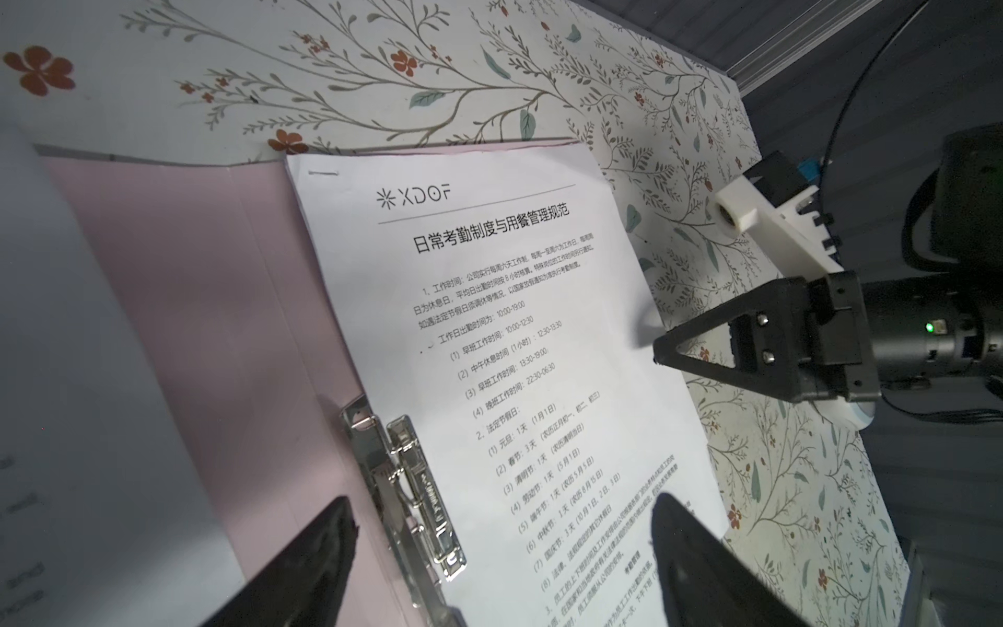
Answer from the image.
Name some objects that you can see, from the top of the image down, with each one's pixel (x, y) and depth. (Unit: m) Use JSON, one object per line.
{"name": "pink file folder", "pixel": [215, 271], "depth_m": 0.136}
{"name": "white printed paper", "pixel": [500, 302], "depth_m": 0.202}

